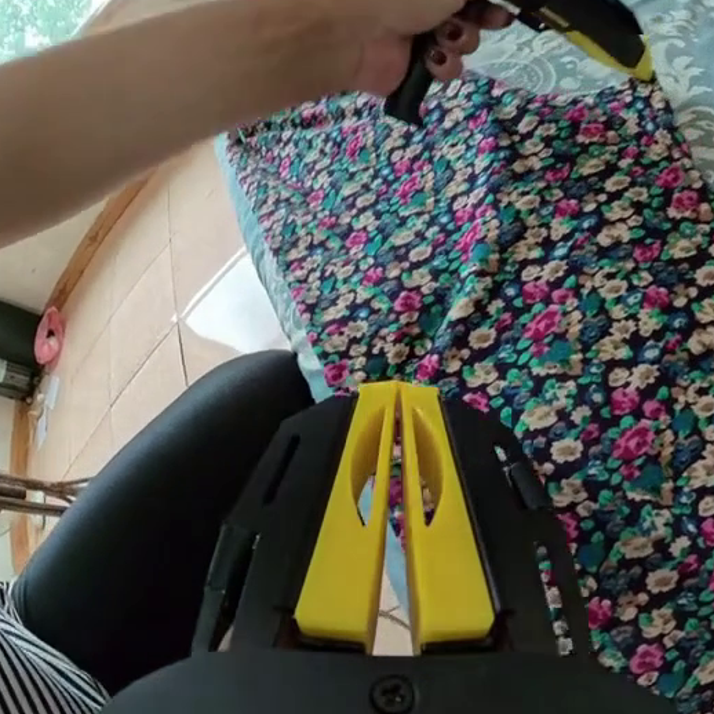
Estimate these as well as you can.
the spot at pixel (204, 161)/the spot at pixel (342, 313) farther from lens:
The spot at pixel (204, 161).
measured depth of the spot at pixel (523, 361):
23 cm.
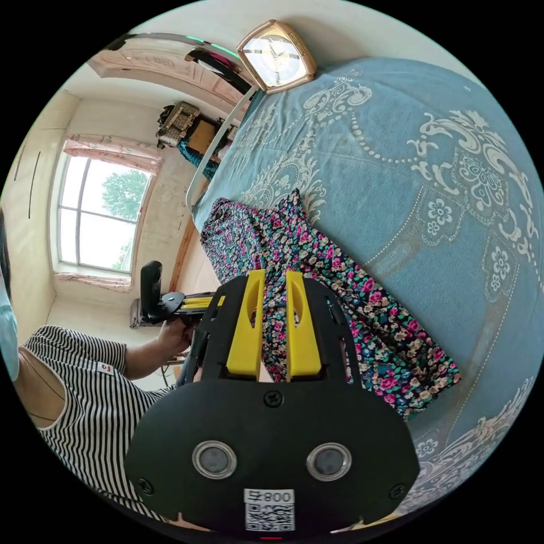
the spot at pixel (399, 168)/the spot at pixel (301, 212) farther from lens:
The spot at pixel (301, 212).
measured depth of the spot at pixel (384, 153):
21 cm.
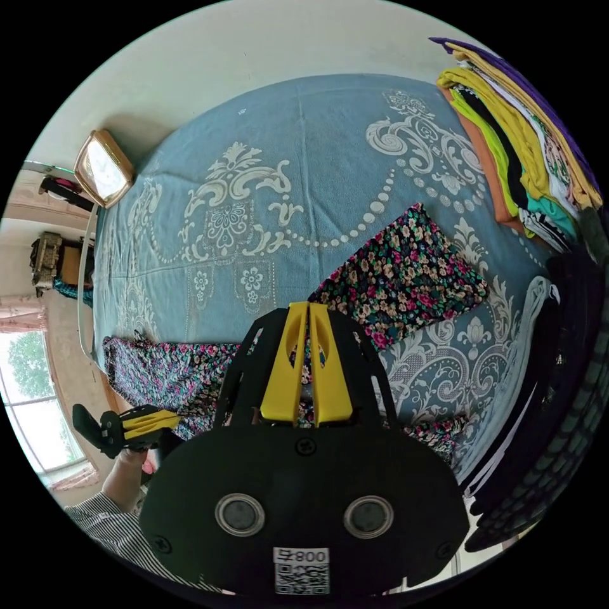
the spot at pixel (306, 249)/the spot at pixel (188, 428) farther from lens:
The spot at pixel (188, 428).
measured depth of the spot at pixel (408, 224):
23 cm.
